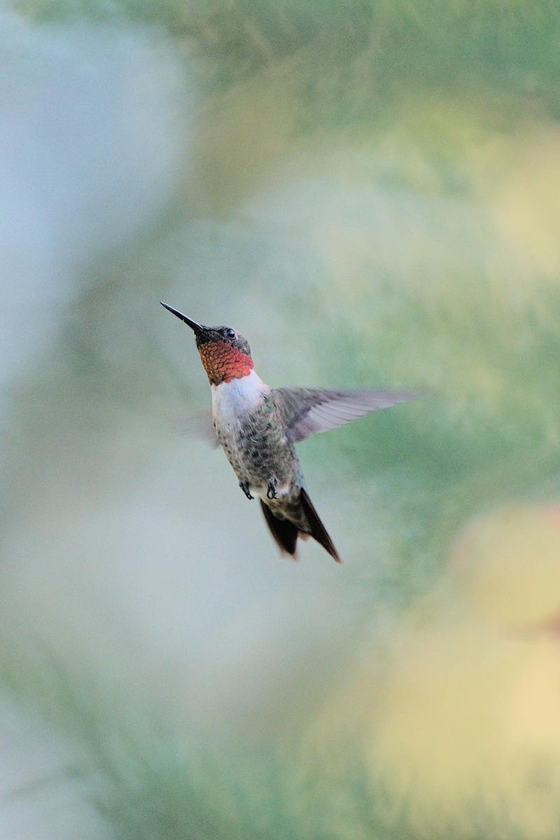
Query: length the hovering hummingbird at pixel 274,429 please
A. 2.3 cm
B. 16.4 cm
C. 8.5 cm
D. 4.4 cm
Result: C. 8.5 cm
